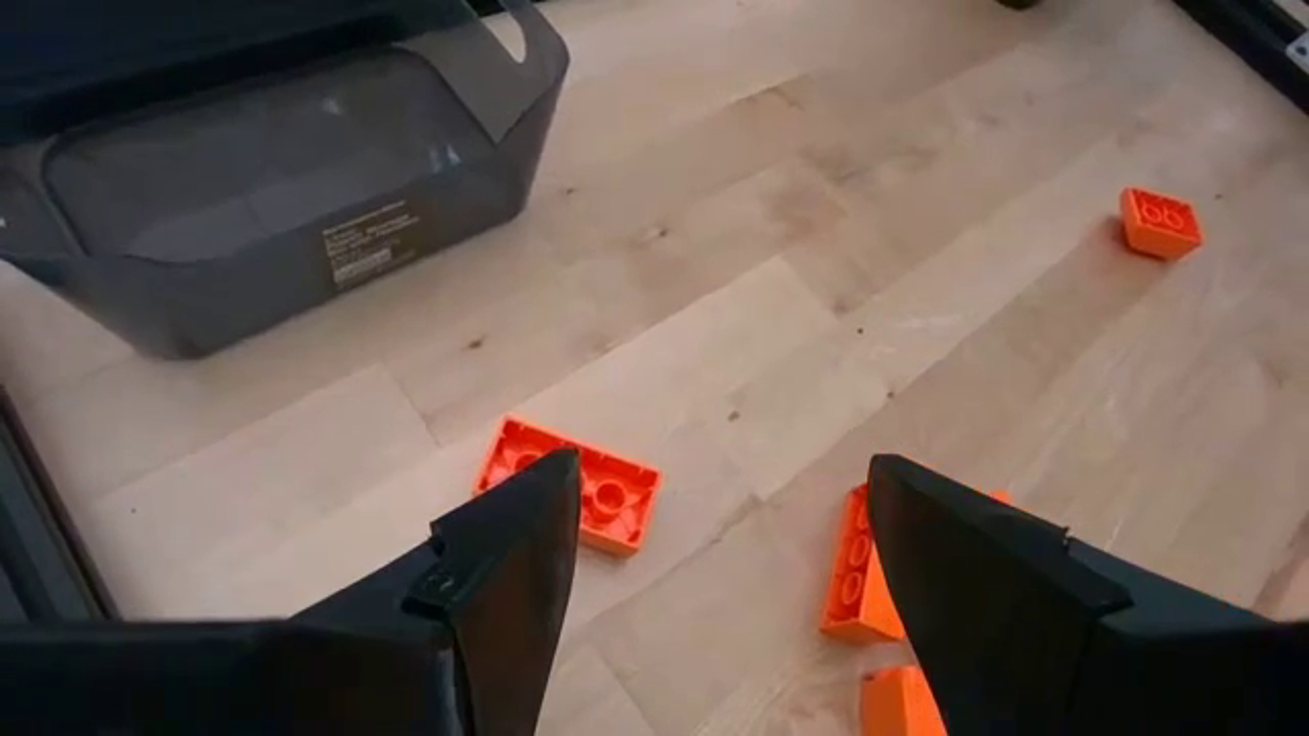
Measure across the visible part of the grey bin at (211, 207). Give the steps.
Physical size: about 17.8 cm
Edge pixels: (35, 279), (557, 93)
Size in pixels = sqrt((557 - 35)^2 + (279 - 93)^2) = 554 px
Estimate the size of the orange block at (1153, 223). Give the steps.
Physical size: about 5.0 cm
Edge pixels: (1122, 216), (1201, 236)
Size in pixels = sqrt((1201 - 1122)^2 + (236 - 216)^2) = 81 px
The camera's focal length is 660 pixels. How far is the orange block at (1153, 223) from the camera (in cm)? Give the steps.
Depth = focal length * physical size / size in pixels = 660 * 5.0 / 81 = 40.7 cm
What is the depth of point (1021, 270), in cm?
39.1
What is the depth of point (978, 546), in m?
0.074
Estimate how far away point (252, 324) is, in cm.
25.9
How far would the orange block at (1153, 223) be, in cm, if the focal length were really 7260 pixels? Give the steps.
Depth = focal length * physical size / size in pixels = 7260 * 5.0 / 81 = 448.1 cm
